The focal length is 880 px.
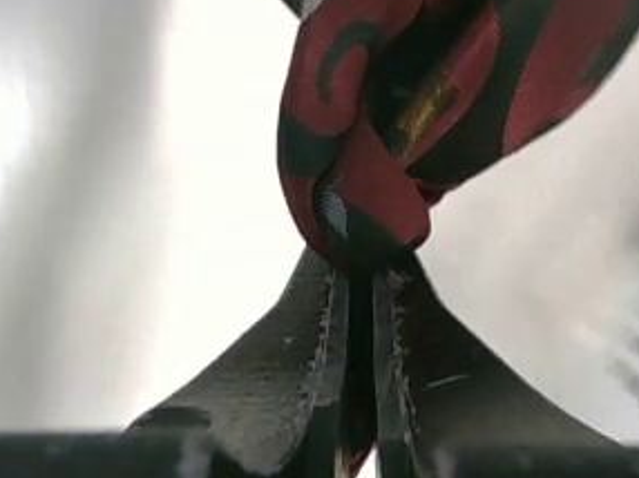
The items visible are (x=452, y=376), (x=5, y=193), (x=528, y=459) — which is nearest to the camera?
(x=528, y=459)

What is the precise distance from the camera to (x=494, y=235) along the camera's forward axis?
13.06 inches

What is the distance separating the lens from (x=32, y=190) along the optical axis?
10.51 inches

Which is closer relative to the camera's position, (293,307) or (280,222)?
(293,307)

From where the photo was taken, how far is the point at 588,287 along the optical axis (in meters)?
0.355

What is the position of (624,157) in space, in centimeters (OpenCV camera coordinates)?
(11.6, -3.2, 34.0)

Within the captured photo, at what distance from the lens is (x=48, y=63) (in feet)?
0.840

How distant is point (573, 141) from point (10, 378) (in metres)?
0.212

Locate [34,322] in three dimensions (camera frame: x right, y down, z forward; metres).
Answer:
(-0.090, 0.026, 0.282)

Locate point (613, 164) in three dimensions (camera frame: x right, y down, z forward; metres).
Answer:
(0.112, -0.029, 0.339)

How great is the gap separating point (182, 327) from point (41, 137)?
78mm

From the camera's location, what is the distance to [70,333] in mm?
287

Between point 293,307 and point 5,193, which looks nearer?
point 293,307

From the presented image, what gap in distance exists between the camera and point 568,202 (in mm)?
338

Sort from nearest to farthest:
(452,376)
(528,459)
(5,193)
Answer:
(528,459) → (452,376) → (5,193)

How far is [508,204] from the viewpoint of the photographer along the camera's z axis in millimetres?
329

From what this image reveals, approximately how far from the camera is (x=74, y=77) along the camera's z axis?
0.853 feet

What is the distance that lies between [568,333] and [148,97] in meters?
0.194

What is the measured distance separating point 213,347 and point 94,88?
97mm

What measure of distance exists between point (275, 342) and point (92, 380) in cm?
21.4

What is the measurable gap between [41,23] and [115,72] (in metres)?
0.024

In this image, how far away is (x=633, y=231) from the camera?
0.354 m
